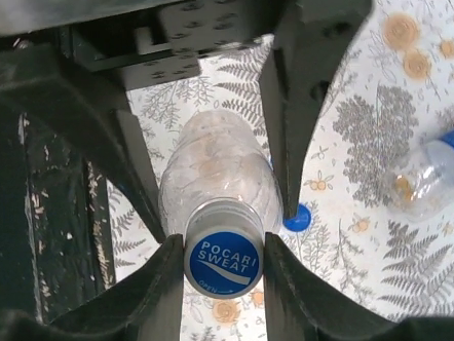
the bottle near (221, 200) z-depth	16.3 cm
fingertip distance (the cap near (223, 252))	0.8 cm
